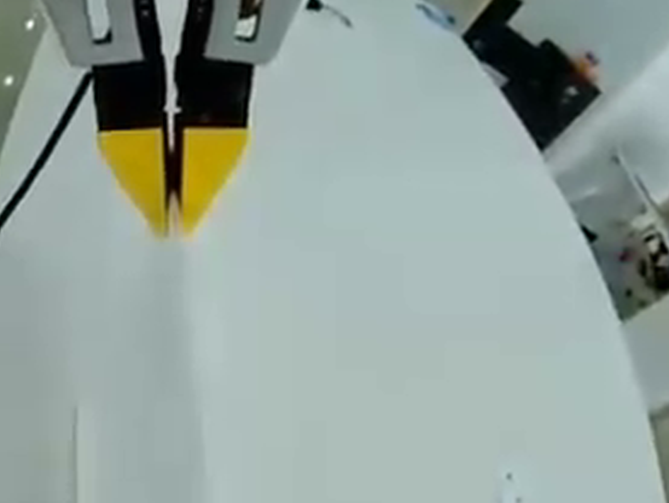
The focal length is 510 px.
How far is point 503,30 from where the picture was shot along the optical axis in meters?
2.541

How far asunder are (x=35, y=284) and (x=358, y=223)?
399 millimetres

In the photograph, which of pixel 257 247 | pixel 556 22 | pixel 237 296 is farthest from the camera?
pixel 556 22

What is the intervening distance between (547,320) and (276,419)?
57.1cm

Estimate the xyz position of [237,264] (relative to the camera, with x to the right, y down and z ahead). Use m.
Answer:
(-0.096, 0.013, 0.504)

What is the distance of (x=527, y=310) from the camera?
0.786 metres

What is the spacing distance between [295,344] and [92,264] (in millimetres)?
205

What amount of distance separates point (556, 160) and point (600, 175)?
11.27 inches

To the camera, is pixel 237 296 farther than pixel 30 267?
Yes

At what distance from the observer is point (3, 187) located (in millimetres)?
408

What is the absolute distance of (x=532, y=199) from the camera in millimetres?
1078

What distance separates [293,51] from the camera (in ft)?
2.852

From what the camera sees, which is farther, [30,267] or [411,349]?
[411,349]

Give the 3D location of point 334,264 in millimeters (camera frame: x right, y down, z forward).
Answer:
(0, 15, 581)

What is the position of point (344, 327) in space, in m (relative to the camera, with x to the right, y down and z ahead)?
(0.011, 0.079, 0.533)

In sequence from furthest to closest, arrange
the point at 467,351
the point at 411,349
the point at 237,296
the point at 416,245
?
1. the point at 416,245
2. the point at 467,351
3. the point at 411,349
4. the point at 237,296

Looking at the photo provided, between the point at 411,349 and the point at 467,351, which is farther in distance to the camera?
the point at 467,351

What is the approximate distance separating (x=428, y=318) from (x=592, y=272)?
2.227 ft

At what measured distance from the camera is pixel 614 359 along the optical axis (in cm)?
92.7

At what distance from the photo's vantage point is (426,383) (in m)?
0.558

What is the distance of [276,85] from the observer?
0.759 m

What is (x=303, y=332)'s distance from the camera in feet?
1.636

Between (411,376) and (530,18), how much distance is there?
3103 mm
